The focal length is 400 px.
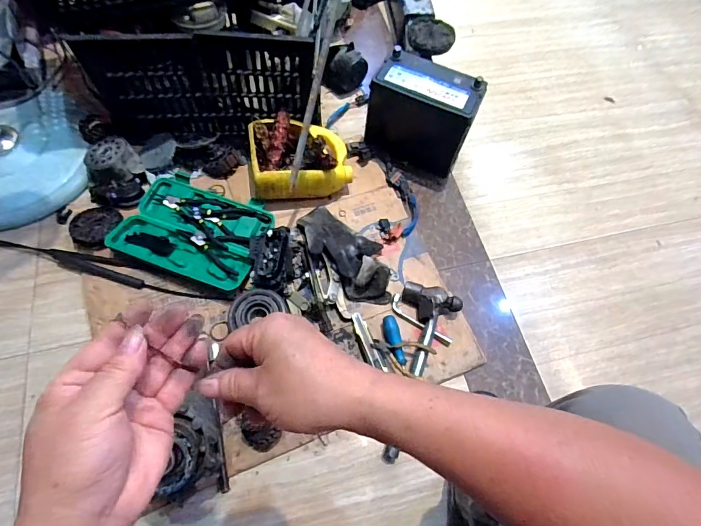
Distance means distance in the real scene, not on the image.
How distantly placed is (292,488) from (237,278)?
397 mm

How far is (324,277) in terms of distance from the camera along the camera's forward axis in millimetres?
848

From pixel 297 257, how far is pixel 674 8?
1436 mm

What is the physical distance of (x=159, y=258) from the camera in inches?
32.82

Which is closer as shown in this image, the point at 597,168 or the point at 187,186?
the point at 187,186

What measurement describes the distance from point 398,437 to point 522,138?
1.032 meters

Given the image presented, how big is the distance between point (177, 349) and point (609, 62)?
1.408 meters

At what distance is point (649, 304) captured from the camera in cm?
89.5

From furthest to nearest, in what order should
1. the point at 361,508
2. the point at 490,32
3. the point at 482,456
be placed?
the point at 490,32 → the point at 361,508 → the point at 482,456

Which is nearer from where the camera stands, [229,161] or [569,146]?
[229,161]

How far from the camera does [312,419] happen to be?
0.254 metres

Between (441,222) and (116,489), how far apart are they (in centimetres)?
83.2

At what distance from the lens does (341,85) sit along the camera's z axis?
1.082 metres

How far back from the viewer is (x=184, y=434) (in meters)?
0.548

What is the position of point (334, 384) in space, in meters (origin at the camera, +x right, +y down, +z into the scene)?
(-0.010, 0.076, 0.254)

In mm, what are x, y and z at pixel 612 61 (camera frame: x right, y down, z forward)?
(766, -591, 1181)

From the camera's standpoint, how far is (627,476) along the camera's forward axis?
8.67 inches

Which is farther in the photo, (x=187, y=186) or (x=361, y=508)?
(x=187, y=186)

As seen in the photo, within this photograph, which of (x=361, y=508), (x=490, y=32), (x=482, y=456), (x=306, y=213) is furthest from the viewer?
(x=490, y=32)

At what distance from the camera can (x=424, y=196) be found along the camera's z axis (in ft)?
3.176

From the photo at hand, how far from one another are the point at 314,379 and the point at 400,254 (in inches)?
25.85

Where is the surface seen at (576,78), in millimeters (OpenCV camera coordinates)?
(665, -543, 1187)

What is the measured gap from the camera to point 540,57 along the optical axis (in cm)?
123.2
